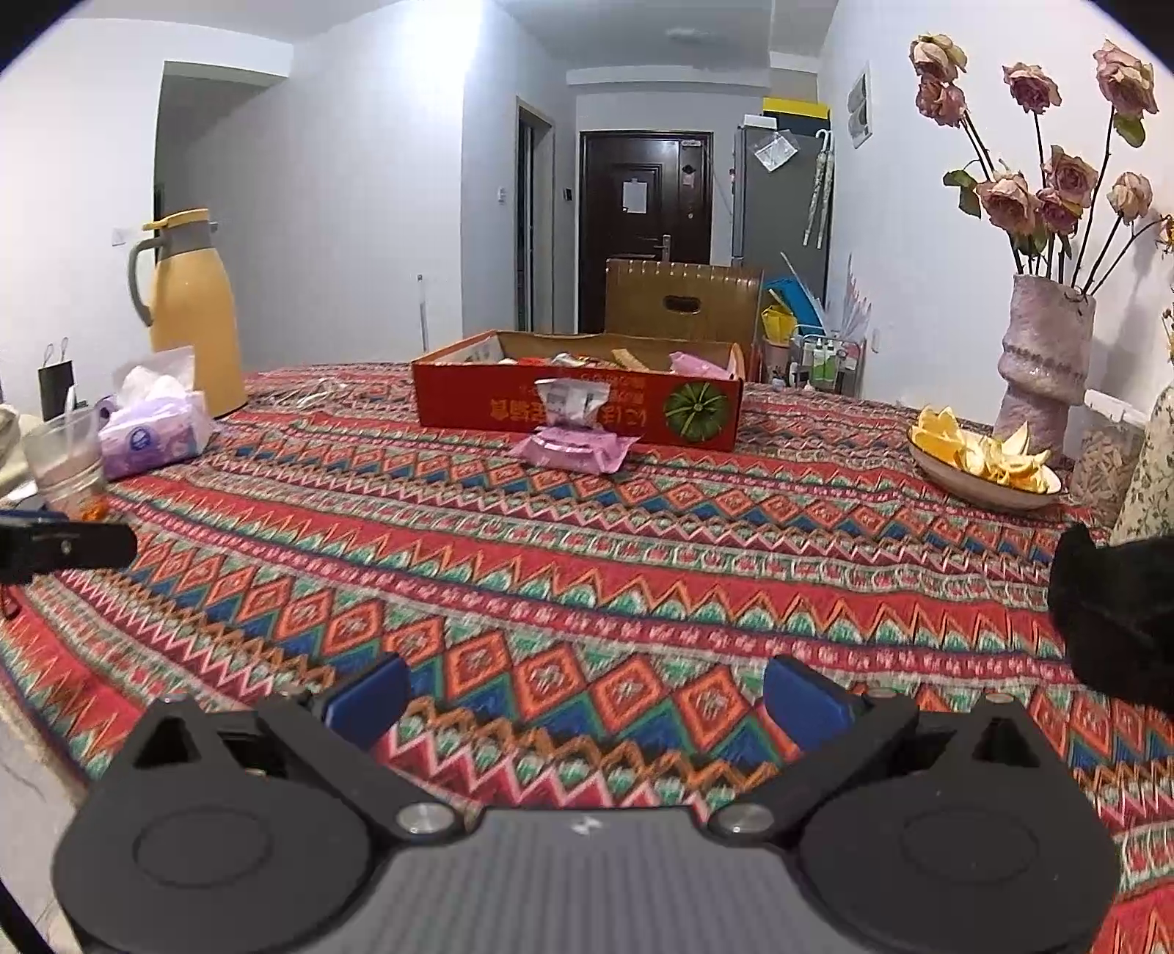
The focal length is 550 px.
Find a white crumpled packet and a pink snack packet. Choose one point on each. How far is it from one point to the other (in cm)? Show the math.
White crumpled packet: at (568, 399), depth ≈ 46.1 cm
Pink snack packet: at (580, 447), depth ≈ 43.9 cm
Difference in the image plane ≈ 4.7 cm
Depth difference = 46.1 - 43.9 = 2.2 cm
Distance = √(difference in the image plane² + depth difference²) = √(4.7² + 2.2²) = 5.2 cm
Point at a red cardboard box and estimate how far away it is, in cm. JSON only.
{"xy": [470, 397], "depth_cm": 52.4}
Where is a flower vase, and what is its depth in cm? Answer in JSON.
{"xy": [1043, 366], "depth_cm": 47.2}
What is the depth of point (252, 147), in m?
2.49
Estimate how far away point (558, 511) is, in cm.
38.4
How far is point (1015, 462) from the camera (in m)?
0.42
